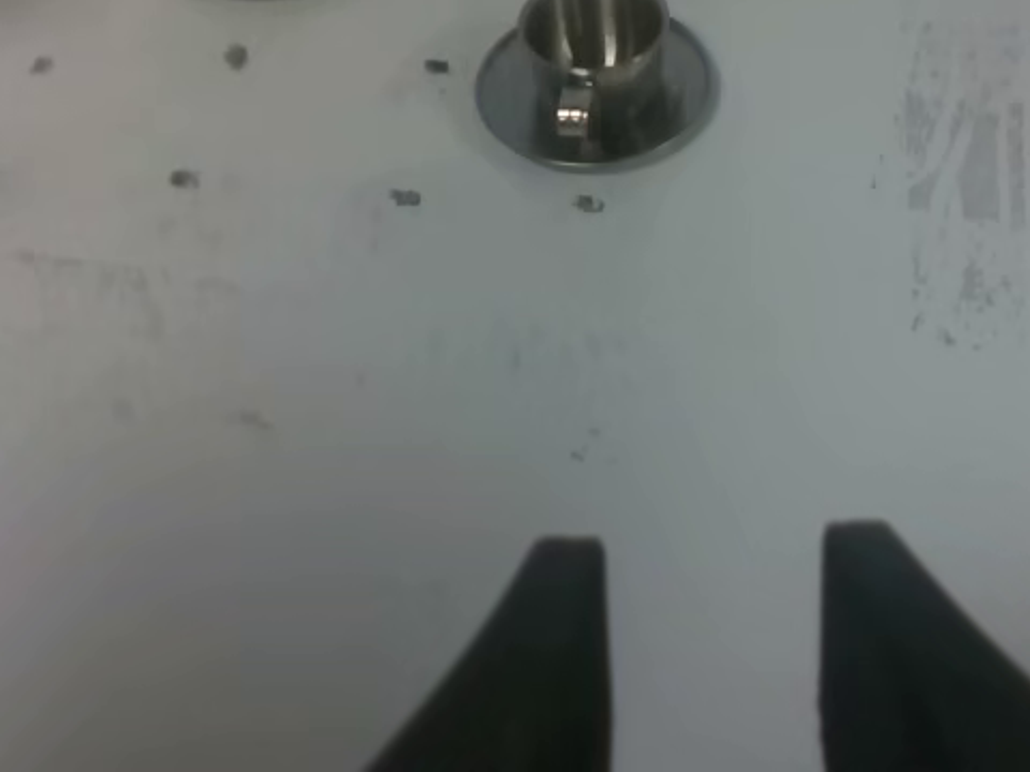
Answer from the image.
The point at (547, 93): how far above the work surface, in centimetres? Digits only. 2.5
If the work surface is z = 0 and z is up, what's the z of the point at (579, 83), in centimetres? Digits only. 3.6
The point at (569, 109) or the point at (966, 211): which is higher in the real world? point at (569, 109)
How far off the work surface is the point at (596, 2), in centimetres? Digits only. 3.3
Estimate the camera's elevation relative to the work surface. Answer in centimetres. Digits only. 35.7
